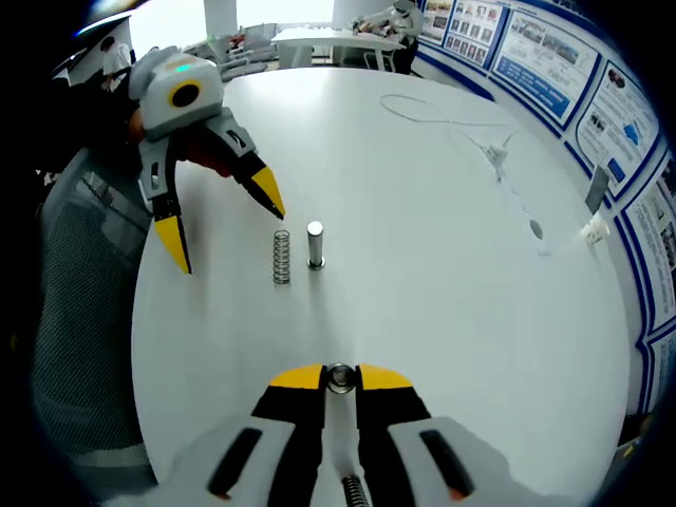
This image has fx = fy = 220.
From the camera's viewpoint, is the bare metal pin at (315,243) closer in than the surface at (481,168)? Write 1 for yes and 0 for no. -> 1
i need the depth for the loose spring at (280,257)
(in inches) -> Roughly 8.2 in.
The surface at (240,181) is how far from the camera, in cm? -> About 18.2 cm from the camera.
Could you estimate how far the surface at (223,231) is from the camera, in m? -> Its depth is about 0.221 m.
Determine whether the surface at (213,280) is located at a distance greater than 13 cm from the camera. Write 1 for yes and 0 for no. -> 1
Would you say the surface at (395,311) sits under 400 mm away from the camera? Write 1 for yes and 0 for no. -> 1
